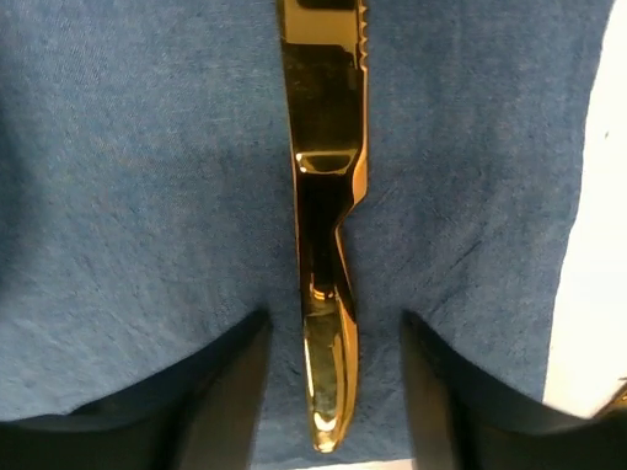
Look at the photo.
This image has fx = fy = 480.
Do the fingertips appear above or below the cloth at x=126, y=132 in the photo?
Below.
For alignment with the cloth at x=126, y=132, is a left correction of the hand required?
Yes.
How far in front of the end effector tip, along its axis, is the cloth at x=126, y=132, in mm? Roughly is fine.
About 15 millimetres.
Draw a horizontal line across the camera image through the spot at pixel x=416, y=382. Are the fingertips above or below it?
Above.
